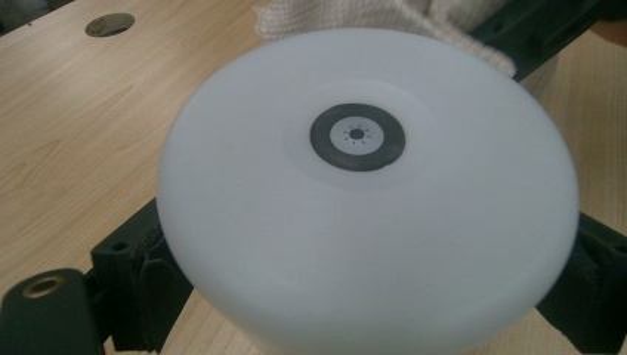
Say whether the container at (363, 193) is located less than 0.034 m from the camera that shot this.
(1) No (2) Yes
(1)
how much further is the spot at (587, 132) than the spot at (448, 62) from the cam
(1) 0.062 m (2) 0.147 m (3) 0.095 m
(2)
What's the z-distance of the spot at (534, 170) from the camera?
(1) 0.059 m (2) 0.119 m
(1)
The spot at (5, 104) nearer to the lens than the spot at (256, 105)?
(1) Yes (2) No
(2)
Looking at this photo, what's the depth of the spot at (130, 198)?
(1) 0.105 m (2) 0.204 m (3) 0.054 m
(2)
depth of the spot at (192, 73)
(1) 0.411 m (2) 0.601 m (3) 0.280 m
(3)
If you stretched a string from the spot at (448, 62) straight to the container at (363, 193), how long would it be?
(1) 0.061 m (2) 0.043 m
(2)
